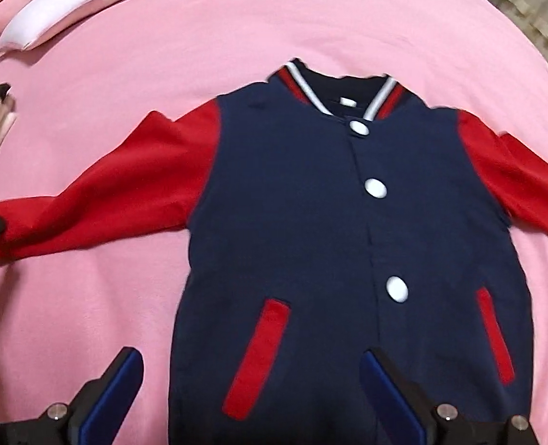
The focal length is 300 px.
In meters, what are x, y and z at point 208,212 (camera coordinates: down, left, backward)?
(-0.008, 0.051, -0.228)

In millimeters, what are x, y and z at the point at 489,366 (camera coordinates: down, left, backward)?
(102, -174, -166)

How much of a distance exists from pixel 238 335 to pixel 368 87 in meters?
0.286

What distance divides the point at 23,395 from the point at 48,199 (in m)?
0.203

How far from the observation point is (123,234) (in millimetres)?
233

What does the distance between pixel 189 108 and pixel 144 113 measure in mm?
55

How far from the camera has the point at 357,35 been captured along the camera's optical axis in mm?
347

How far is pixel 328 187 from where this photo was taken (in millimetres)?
236

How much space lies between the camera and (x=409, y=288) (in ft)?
0.649

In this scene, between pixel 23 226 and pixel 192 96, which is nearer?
pixel 23 226

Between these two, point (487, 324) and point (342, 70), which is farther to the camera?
point (342, 70)

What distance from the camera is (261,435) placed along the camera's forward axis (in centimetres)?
15.8

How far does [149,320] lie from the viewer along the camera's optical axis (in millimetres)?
205

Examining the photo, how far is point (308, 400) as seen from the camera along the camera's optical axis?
0.167m

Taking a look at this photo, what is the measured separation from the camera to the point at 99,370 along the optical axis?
188 millimetres

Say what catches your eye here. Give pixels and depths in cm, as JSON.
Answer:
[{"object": "jacket", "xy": [326, 284], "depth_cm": 20.1}, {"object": "pink bed", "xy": [202, 25], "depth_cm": 37.4}]

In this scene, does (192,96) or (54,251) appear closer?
(54,251)

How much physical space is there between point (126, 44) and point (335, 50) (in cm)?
32.1
